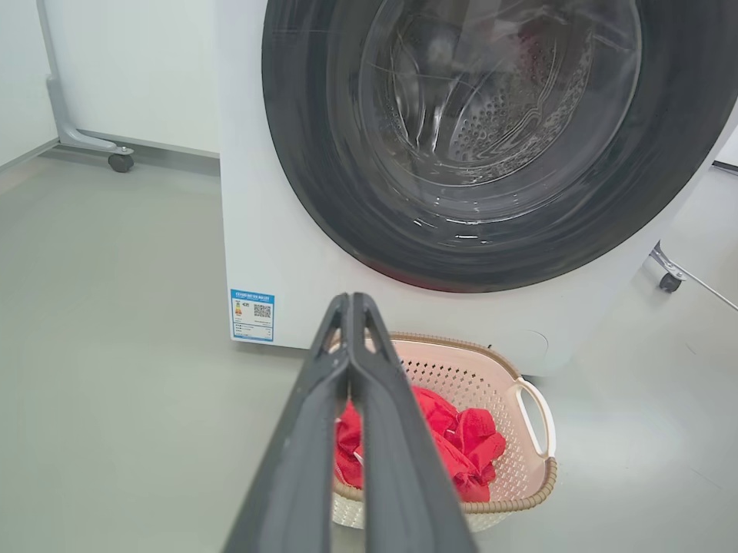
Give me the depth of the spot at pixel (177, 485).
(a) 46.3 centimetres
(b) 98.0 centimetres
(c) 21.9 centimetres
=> (a) 46.3 centimetres
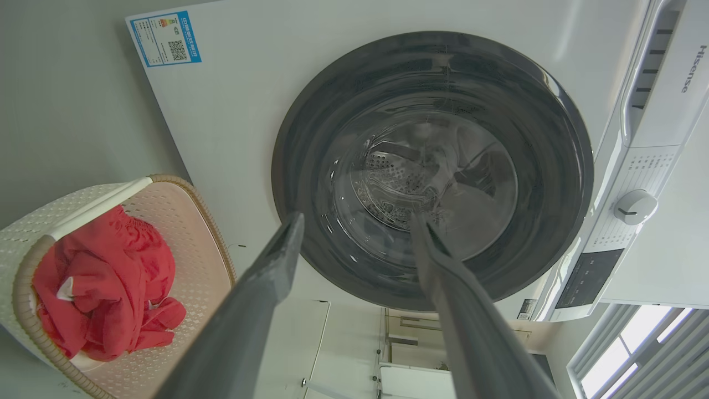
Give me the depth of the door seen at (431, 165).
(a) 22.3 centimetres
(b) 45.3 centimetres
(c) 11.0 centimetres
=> (b) 45.3 centimetres
